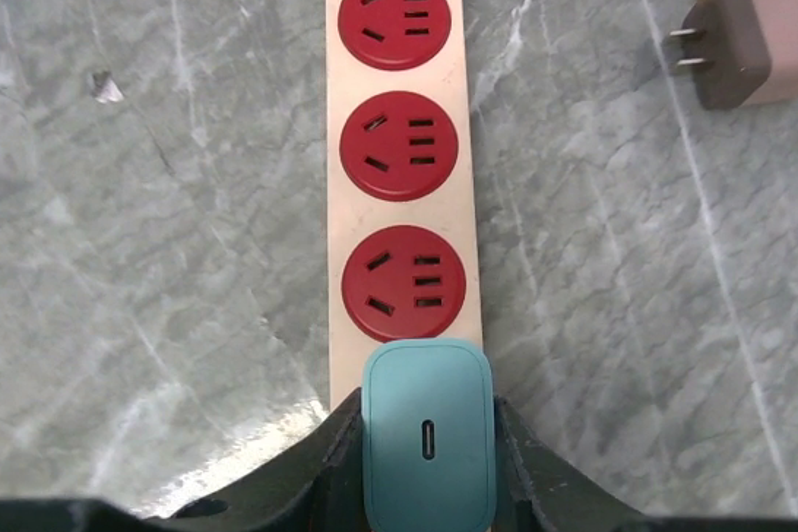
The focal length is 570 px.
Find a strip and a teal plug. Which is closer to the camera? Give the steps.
Strip: pixel (401, 174), depth ≈ 16.9 cm
Teal plug: pixel (428, 442), depth ≈ 12.5 cm
Compare the depths: 12.5 < 16.9
Answer: teal plug
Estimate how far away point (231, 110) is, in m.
0.206
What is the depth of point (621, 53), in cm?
22.9
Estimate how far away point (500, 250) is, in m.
0.208
